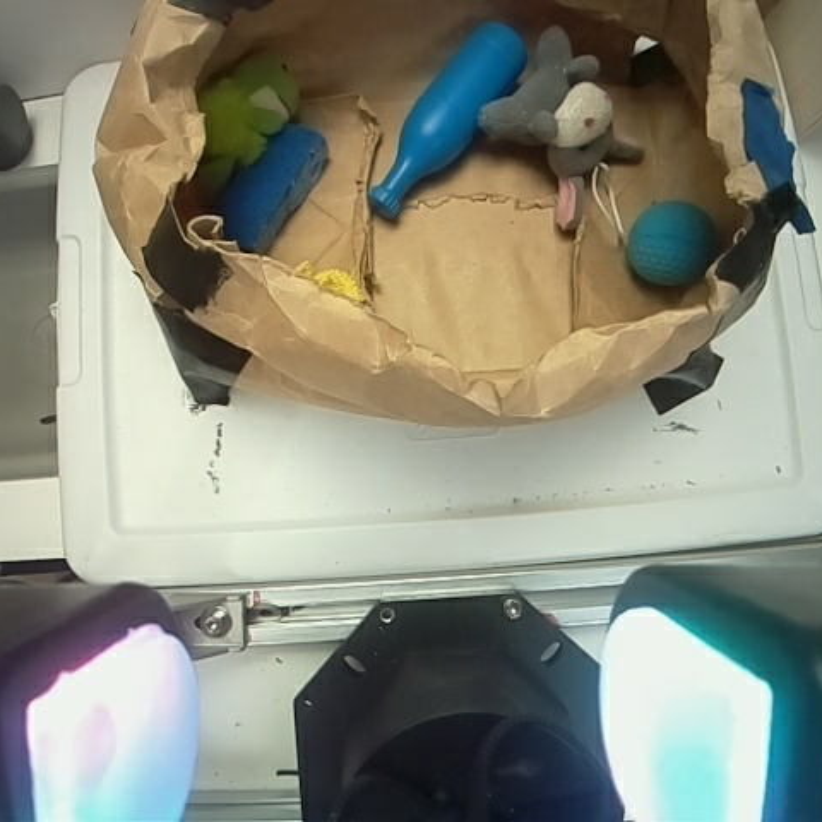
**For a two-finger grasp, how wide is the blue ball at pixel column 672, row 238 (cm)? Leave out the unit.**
3.9

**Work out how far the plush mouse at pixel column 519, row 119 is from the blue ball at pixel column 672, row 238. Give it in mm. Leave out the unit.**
92

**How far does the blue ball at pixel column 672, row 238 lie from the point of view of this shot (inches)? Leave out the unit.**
10.1

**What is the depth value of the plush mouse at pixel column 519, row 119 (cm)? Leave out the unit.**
26.5

